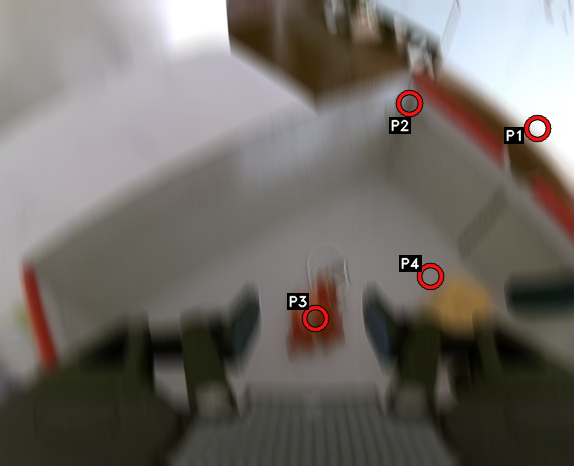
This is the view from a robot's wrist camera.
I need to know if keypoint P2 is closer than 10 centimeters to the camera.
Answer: no
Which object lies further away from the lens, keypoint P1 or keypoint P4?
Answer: keypoint P1
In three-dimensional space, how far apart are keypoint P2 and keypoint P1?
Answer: ~162.8 centimeters
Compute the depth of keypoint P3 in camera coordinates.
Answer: ~21.1 centimeters
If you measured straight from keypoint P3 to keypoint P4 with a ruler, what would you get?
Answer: ~10.1 centimeters
